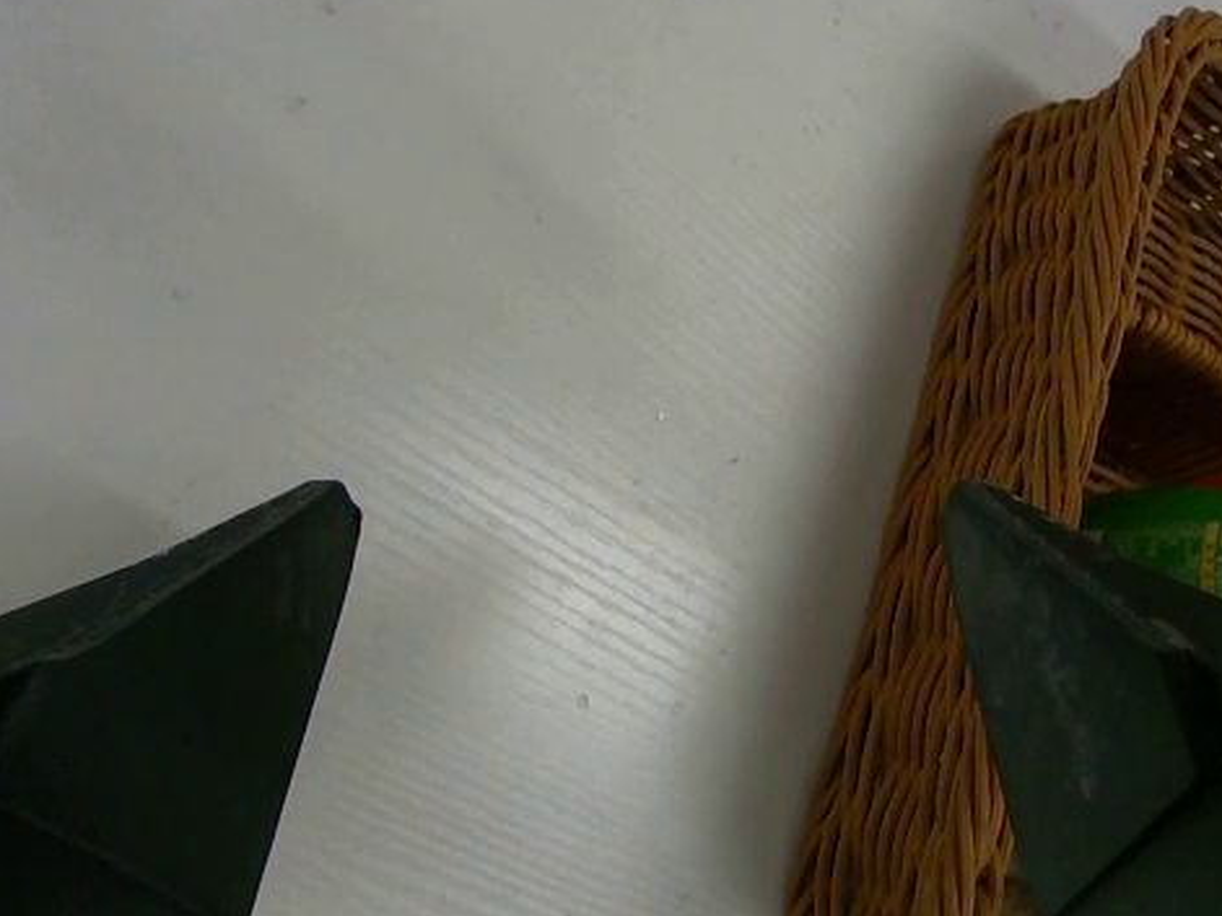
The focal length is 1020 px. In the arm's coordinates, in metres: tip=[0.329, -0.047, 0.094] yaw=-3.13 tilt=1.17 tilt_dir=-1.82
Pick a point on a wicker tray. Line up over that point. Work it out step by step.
Wicker tray: pixel (1205, 286)
Spot straight below the gripper: (464, 542)
Gap right in the image ≈ 0.248 m
Gap up in the image ≈ 0.091 m
Image right, in the arm's axes = (cos(yaw), sin(yaw)) = (cos(-3.13), sin(-3.13)) = (-1.000, -0.012)
Image up, in the arm's axes = (-sin(yaw), cos(yaw)) = (0.012, -1.000)
Move = gap right * image right + gap up * image up = 0.248 * (-1.000, -0.012) + 0.091 * (0.012, -1.000) = (-0.247, -0.094) m
Goal = tip + move = (0.329, -0.047) + (-0.247, -0.094) = (0.082, -0.141) m
Distance to move = sqrt((-0.247)^2 + (-0.094)^2) = 0.264 m
Lined up before moving (within 0.02 m)? 0.264 >= 0.02, so no
